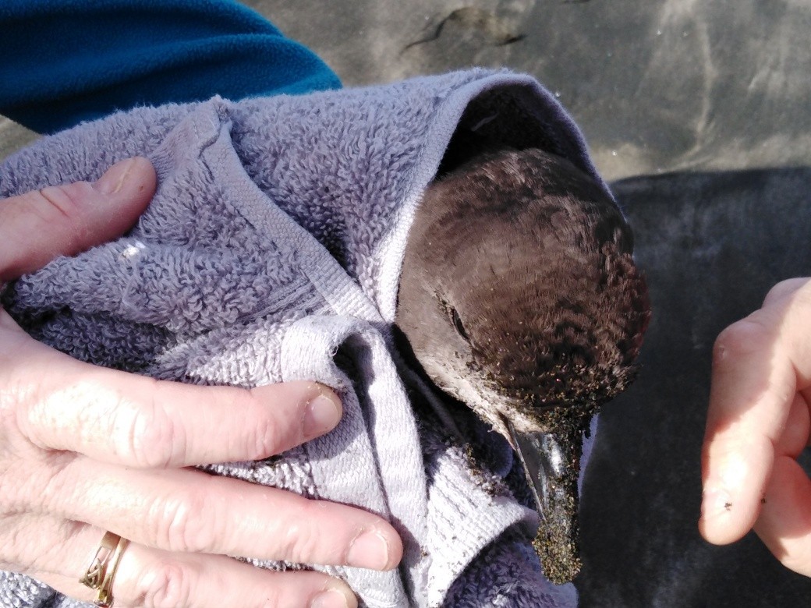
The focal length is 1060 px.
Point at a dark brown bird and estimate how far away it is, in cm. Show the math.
Pixel: (526, 313)
Edges: (490, 145), (571, 576)
Apparent size = sqrt((571 - 490)^2 + (576 - 145)^2) = 439 px
Physical size ≈ 9.5 cm
Depth = focal length * physical size / apparent size = 1060 * 9.5 / 439 = 22.9 cm
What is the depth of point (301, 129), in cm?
24.0
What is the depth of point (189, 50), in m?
0.312
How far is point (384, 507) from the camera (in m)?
0.240
